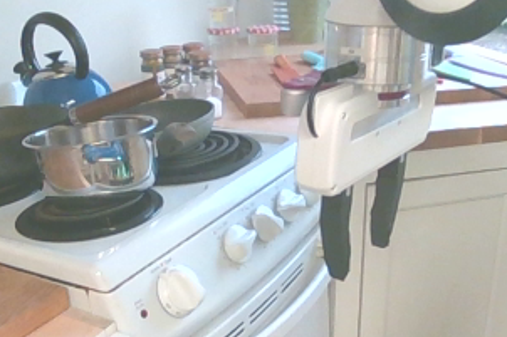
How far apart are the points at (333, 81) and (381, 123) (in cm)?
7.6
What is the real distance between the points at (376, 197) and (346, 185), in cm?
10.9
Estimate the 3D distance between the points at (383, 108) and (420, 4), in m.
0.167
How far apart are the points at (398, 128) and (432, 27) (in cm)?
18.4
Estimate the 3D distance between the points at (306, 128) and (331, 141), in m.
0.024
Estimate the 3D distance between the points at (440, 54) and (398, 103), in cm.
6.1
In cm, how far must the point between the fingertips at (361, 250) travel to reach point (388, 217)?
4.7
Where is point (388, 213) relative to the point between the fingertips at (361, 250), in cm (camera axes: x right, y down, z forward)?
3.0, -3.5, 1.5
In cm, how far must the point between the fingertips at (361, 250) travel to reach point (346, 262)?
5.2
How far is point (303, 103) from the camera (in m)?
0.521
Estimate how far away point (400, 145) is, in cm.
61.1
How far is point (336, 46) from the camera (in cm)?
54.3
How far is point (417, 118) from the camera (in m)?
0.628
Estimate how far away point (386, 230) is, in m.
0.661
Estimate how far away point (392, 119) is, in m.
0.584
